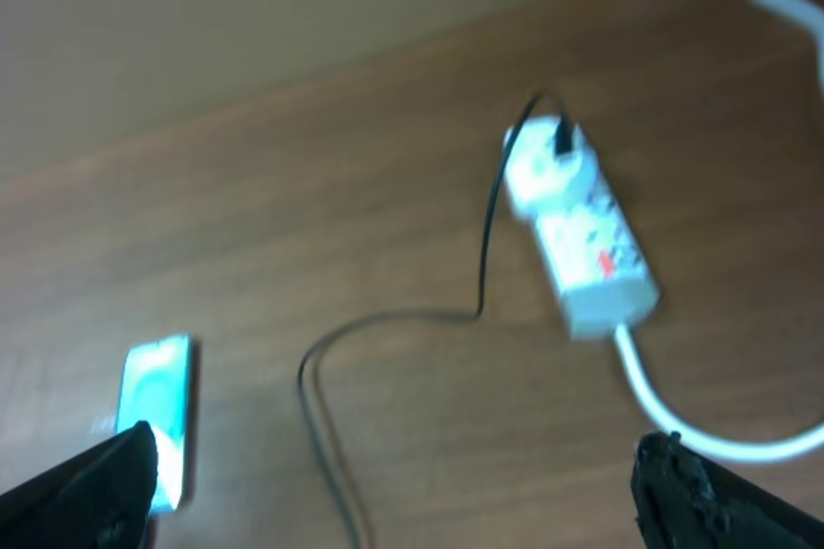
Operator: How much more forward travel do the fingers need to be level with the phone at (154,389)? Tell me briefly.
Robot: Estimated 28.0 cm.
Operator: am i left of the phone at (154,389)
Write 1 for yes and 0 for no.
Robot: 0
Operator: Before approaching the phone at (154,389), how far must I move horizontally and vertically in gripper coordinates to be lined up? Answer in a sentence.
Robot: Move 21.5 cm left and 20.3 cm down.
